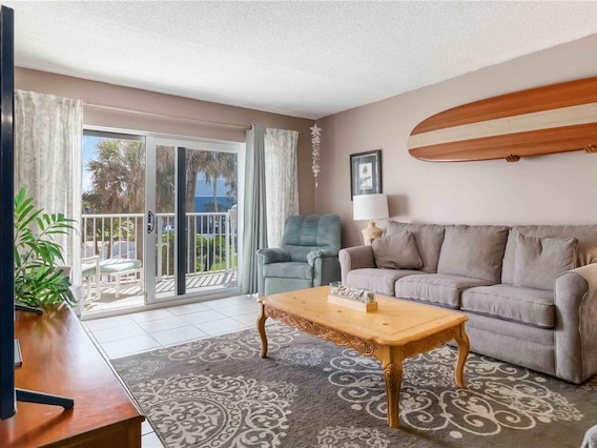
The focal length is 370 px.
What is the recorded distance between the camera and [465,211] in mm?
3751

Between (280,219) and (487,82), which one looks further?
(280,219)

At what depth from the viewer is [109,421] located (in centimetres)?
71

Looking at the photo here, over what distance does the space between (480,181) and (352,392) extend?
2499 millimetres

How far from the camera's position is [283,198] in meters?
4.95

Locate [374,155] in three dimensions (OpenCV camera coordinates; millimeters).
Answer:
(934, -848, 4579)

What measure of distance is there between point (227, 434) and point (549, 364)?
1.97m

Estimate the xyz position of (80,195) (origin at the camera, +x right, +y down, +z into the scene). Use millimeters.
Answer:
(-2131, -282, 3537)

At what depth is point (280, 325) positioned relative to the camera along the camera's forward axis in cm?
345

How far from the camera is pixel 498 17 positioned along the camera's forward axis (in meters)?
2.61

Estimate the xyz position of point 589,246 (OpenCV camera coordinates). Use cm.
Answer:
(210, 16, 274)

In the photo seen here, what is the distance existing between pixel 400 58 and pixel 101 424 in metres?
3.42

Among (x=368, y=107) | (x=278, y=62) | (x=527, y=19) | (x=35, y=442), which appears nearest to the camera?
(x=35, y=442)

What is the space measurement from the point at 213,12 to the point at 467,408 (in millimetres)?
2857

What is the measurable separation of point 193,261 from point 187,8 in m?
3.04

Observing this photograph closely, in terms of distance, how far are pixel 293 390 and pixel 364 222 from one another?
290 centimetres

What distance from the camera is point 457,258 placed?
10.9 feet

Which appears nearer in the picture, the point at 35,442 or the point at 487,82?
the point at 35,442

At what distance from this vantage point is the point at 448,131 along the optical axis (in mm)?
3763

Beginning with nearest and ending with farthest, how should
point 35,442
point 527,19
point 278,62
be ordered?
point 35,442 → point 527,19 → point 278,62

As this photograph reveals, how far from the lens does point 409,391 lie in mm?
2176

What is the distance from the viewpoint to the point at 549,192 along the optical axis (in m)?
3.18

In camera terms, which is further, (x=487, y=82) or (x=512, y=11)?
(x=487, y=82)
